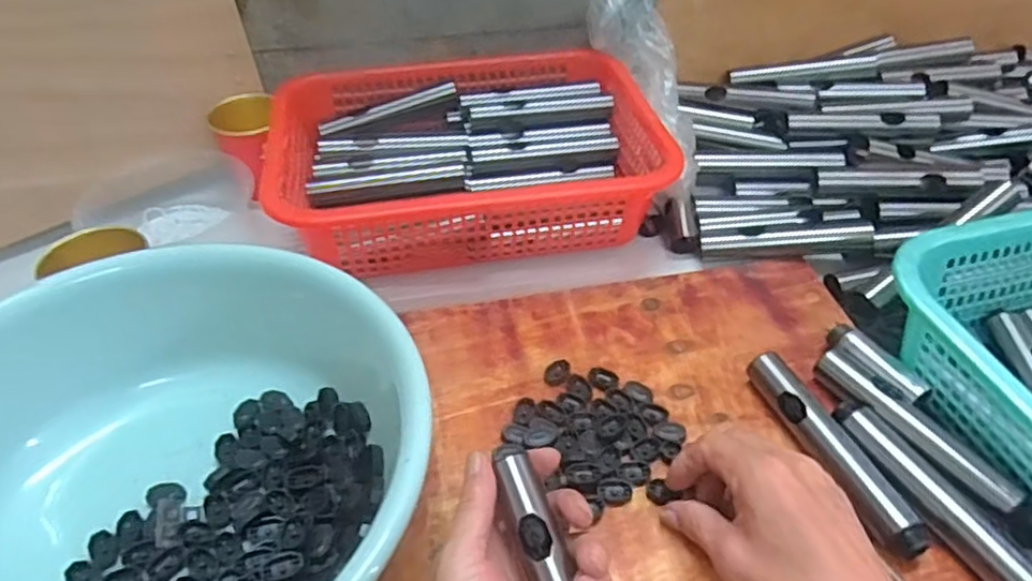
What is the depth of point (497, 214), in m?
0.618
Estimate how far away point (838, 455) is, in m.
0.450
